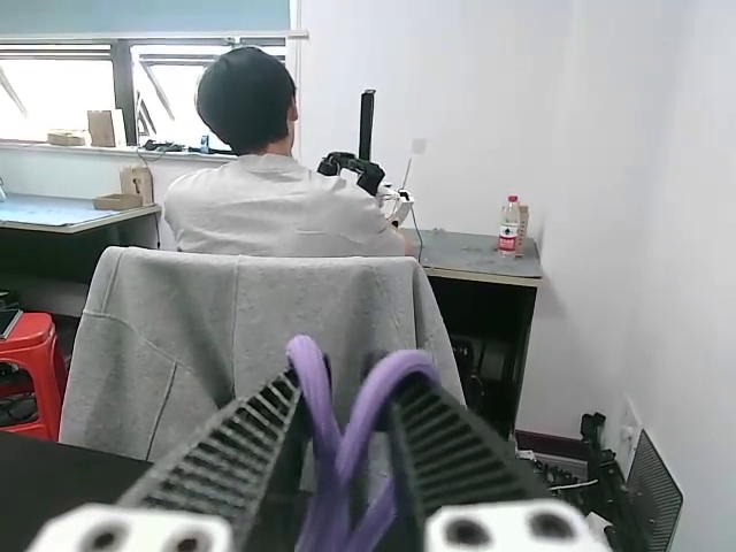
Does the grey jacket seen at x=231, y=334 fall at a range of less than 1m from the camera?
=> Yep
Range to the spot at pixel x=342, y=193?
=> About 0.96m
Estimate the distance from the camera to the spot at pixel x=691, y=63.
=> About 1.38m
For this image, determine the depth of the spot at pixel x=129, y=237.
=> About 2.67m
